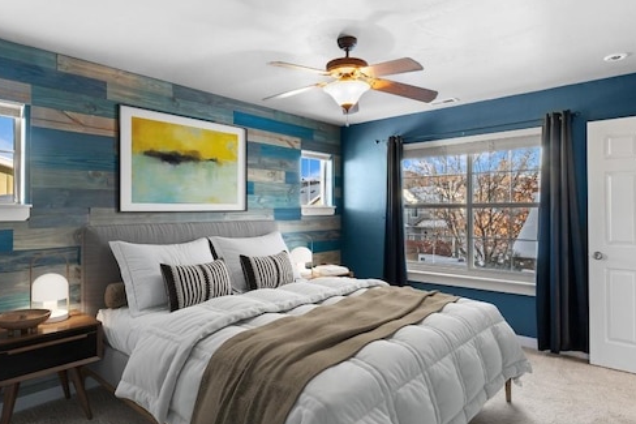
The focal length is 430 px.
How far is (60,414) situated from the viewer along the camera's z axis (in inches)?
110

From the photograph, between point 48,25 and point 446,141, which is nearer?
point 48,25

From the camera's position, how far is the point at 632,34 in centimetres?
283

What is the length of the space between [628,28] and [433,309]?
215 centimetres

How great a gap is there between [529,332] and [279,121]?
3331 millimetres

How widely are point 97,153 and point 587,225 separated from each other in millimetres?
4107

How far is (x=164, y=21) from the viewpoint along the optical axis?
2.62 meters

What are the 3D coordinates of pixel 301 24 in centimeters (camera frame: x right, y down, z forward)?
(-10, -114, 264)

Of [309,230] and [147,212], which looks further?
[309,230]

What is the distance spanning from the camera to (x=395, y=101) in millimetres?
4356

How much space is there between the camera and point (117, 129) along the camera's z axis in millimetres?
3415

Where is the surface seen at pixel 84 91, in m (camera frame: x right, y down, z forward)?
(-1.74, -0.89, 3.22)

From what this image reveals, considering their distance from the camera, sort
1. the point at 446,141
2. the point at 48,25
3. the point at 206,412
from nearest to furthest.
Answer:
the point at 206,412 < the point at 48,25 < the point at 446,141

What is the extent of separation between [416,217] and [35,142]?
3804 mm

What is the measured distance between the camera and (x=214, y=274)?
3111 millimetres

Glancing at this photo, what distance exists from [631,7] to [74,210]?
379cm

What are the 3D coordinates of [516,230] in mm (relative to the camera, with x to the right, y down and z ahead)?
(2000, 186, 4335)

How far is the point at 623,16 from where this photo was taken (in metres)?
2.57

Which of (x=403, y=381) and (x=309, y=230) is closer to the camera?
(x=403, y=381)

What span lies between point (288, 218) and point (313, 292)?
1.84 meters

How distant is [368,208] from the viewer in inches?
211

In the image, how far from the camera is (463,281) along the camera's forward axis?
457 cm

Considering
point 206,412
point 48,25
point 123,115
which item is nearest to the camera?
point 206,412
